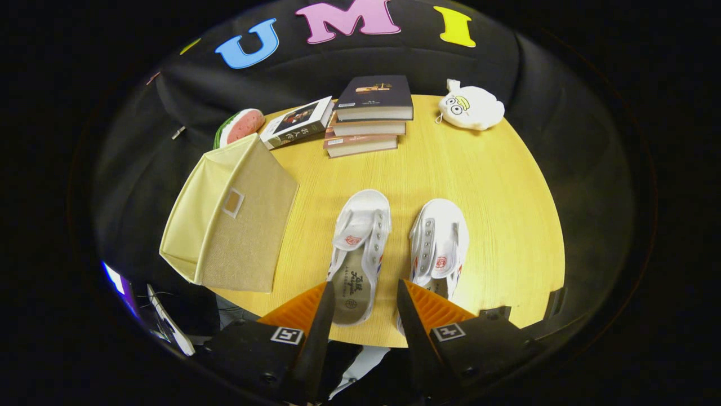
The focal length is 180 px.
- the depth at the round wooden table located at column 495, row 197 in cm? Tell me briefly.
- About 29.5 cm.
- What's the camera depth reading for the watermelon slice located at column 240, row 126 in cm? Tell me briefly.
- Looks like 48.3 cm.
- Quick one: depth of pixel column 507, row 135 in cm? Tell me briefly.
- Pixel column 507, row 135 sits about 36.0 cm away.
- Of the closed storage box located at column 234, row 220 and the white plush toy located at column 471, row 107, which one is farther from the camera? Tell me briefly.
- The white plush toy is the more distant one.
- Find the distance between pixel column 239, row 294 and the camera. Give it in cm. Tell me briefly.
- Roughly 29.8 cm.
